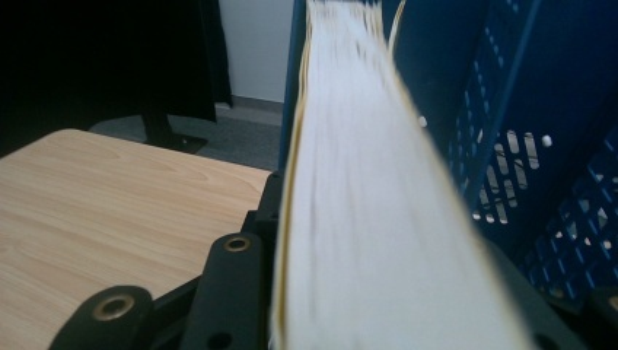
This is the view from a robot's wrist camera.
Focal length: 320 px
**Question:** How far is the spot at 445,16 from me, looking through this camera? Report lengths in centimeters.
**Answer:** 18.8

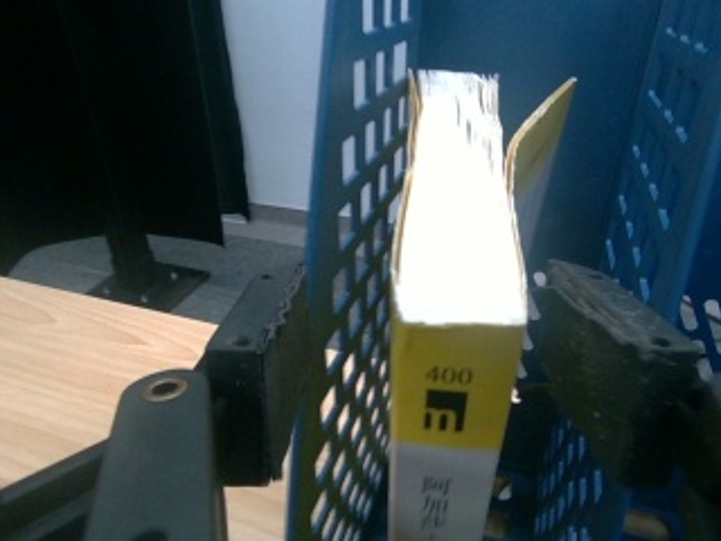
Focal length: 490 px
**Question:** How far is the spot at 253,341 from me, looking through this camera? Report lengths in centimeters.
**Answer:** 7.2

